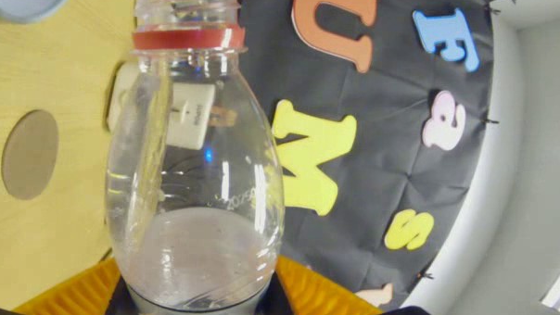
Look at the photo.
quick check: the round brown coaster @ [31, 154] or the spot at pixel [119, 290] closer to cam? The spot at pixel [119, 290].
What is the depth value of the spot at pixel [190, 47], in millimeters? 75mm.
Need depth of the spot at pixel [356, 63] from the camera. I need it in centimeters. 88.9cm.
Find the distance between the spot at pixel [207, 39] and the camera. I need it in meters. 0.076m.
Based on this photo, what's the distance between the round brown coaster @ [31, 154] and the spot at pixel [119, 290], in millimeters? 285mm.
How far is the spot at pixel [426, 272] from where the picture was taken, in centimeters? 131.5cm.
